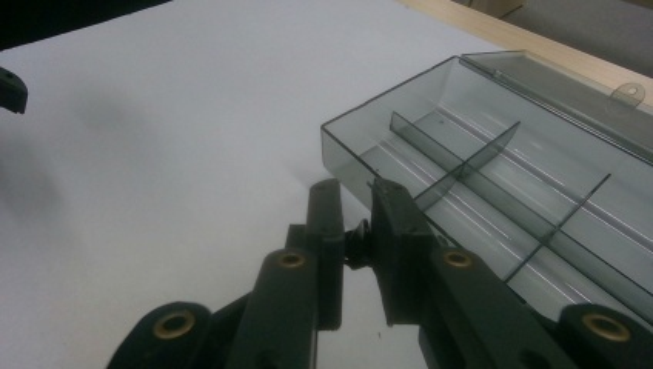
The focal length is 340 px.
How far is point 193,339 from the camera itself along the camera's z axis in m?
0.054

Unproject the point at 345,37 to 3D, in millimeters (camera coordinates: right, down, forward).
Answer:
(20, -148, 336)

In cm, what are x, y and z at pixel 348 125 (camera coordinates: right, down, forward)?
(1.4, -3.6, 20.5)

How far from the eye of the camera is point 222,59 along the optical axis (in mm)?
313

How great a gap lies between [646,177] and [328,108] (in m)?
0.211

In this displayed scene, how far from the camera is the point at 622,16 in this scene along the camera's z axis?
144.7 centimetres

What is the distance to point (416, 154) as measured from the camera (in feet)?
0.754

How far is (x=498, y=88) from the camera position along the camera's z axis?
0.747 feet

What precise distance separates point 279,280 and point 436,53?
0.316 m

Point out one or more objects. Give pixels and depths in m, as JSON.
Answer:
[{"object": "empty compartment box", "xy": [493, 154], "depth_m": 0.225}]

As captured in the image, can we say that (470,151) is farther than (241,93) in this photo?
No

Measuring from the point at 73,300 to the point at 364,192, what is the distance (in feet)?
0.549

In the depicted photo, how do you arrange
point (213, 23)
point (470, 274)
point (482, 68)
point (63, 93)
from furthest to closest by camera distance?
point (213, 23), point (63, 93), point (482, 68), point (470, 274)

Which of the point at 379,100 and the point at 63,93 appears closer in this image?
the point at 379,100

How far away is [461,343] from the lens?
2.13 inches

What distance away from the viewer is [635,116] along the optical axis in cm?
26.3

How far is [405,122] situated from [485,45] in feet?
0.584

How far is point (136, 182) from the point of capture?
0.224 meters
